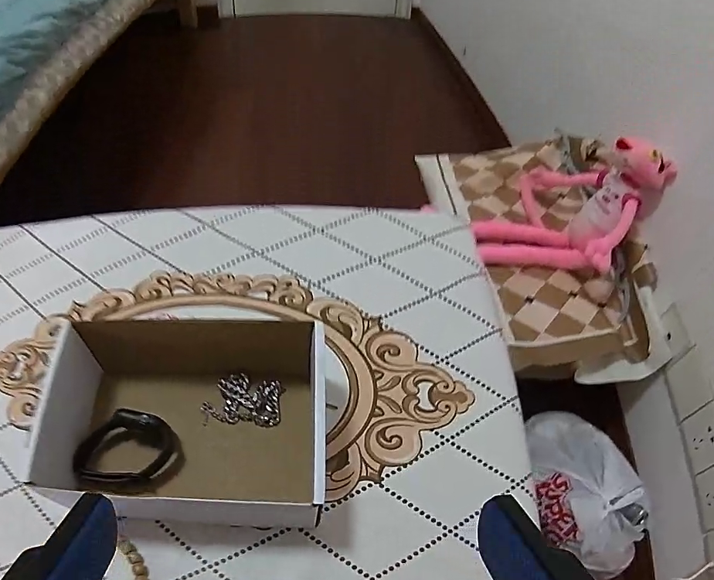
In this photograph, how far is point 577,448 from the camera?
0.664 metres

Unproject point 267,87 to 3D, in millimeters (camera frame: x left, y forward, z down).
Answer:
(287, 1544, -719)

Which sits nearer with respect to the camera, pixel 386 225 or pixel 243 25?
pixel 386 225

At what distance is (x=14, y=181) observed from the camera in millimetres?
1162

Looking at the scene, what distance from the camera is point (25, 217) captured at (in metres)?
1.065

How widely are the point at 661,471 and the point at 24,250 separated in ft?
3.101

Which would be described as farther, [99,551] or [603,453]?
[603,453]

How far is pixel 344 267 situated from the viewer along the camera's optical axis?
425mm

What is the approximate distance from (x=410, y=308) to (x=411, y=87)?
1448 mm

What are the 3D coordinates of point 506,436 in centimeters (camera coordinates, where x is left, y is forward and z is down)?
(-11.6, 33.7, 10.6)

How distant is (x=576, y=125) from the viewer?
0.932 metres

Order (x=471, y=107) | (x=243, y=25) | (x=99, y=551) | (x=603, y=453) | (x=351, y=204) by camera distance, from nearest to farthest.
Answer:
1. (x=99, y=551)
2. (x=603, y=453)
3. (x=351, y=204)
4. (x=471, y=107)
5. (x=243, y=25)

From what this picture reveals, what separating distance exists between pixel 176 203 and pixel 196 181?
0.094m

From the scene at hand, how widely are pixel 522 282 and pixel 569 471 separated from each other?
0.998 feet

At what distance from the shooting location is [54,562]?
0.211 feet

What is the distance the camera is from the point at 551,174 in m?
0.810

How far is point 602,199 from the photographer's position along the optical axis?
71.9 cm

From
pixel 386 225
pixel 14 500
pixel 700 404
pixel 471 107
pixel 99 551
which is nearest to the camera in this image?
pixel 99 551

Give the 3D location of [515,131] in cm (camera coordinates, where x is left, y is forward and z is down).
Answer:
(-45.3, 125.0, -45.8)

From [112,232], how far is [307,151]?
930 mm

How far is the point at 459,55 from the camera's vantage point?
5.378ft

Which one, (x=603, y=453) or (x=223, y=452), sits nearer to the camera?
(x=223, y=452)

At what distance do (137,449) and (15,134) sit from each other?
66.1 cm
